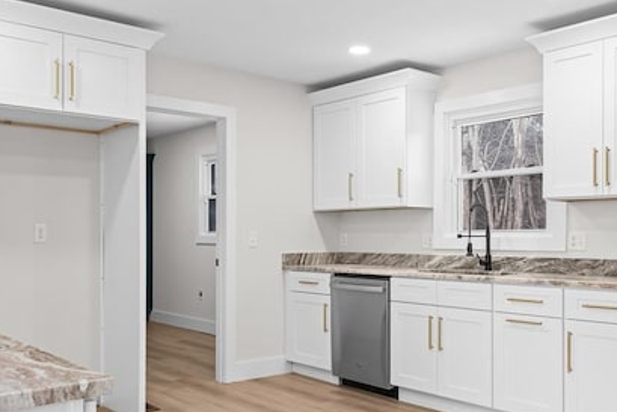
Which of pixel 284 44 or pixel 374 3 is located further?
pixel 284 44

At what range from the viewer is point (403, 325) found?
434cm

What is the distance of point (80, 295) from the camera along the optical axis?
4.39 m

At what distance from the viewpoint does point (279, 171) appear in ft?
17.6

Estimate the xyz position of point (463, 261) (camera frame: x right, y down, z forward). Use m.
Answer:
(1.14, 0.41, 4.64)

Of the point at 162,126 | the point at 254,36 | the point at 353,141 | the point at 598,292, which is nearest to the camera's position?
the point at 598,292

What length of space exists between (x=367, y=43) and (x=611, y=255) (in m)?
2.08

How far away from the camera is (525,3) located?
354 cm

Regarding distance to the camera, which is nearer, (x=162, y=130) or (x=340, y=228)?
(x=340, y=228)

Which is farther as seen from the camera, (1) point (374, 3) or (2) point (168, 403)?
(2) point (168, 403)

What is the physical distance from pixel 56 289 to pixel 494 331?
280cm

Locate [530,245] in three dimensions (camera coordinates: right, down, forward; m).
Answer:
(1.48, 0.26, 4.21)

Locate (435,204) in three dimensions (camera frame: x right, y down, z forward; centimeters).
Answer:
(97, -1, 487)

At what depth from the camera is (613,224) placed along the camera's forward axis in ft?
12.4

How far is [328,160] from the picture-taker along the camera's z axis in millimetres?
5406

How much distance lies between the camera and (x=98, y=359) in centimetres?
442

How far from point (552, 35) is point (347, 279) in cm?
218

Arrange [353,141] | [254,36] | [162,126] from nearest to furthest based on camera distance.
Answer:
[254,36]
[353,141]
[162,126]

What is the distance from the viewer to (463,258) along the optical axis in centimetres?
464

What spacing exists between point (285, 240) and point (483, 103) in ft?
6.37

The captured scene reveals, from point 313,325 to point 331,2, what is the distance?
99.4 inches

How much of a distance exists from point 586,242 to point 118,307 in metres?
3.00

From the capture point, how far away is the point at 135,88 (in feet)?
13.1
